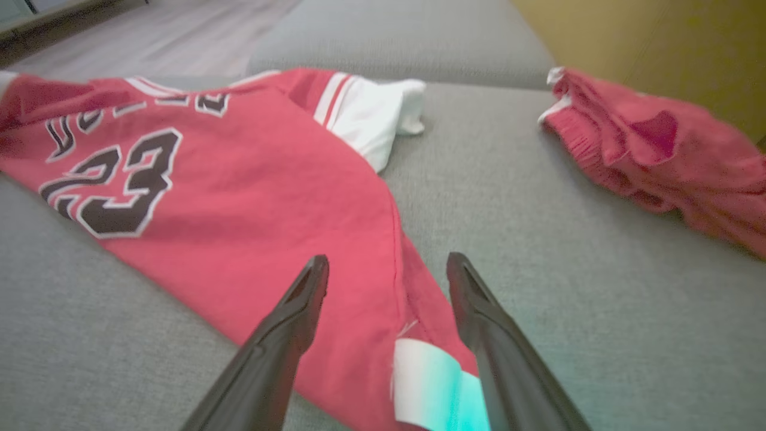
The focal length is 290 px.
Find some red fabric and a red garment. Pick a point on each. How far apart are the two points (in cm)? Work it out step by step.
Red fabric: pixel (272, 198), depth ≈ 16.0 cm
Red garment: pixel (650, 145), depth ≈ 15.3 cm
Difference across the image ≈ 20.6 cm
Depth difference = 16.0 − 15.3 = 0.7 cm
Total distance = √(difference across the image² + depth difference²) = √(20.6² + 0.7²) = 20.6 cm
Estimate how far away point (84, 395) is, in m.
0.12
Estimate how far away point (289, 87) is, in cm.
22.8
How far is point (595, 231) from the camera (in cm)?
17.5
